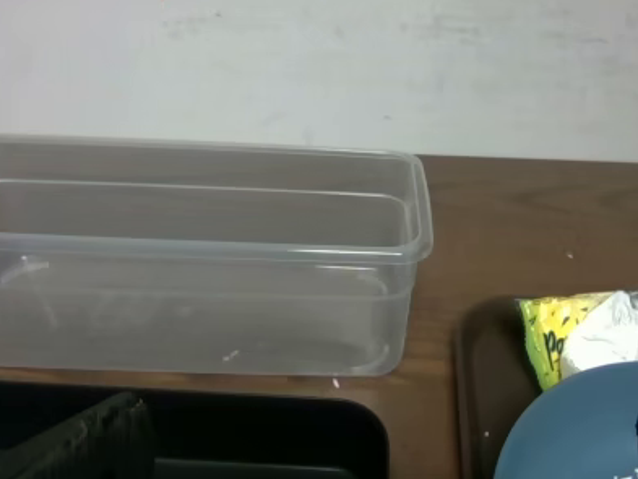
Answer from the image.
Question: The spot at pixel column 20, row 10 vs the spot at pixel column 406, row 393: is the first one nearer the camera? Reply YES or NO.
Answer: NO.

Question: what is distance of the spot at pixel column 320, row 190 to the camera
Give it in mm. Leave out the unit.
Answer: 381

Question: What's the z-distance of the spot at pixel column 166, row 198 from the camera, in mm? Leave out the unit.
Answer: 401

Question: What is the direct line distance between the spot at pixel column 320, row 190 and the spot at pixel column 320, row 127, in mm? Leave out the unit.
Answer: 243

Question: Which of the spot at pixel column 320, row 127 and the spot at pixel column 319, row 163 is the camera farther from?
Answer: spot at pixel column 320, row 127

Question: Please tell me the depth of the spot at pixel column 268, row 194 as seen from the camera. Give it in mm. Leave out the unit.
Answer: 388

